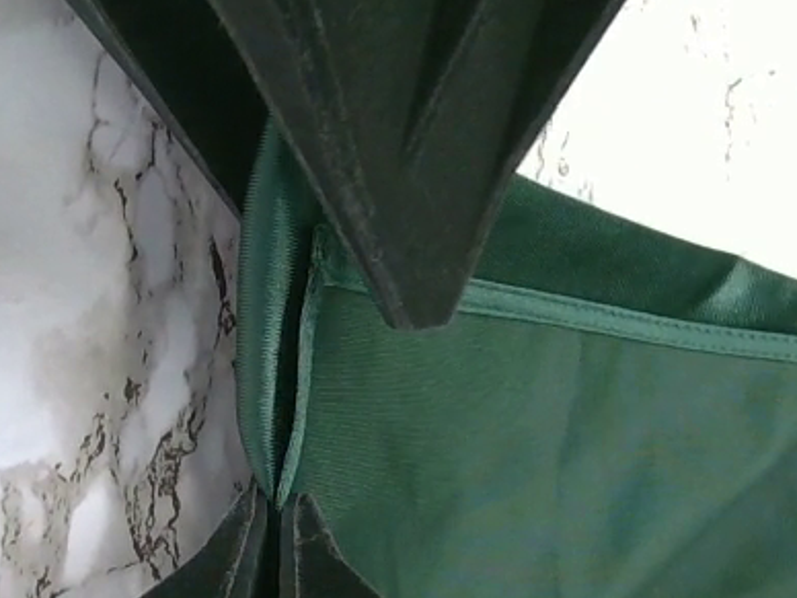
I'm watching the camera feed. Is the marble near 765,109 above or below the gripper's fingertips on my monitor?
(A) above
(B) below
(A)
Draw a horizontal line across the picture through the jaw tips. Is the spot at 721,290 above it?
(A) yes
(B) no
(A)
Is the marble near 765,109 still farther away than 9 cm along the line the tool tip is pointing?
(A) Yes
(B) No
(A)
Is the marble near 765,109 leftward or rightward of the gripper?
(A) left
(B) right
(B)
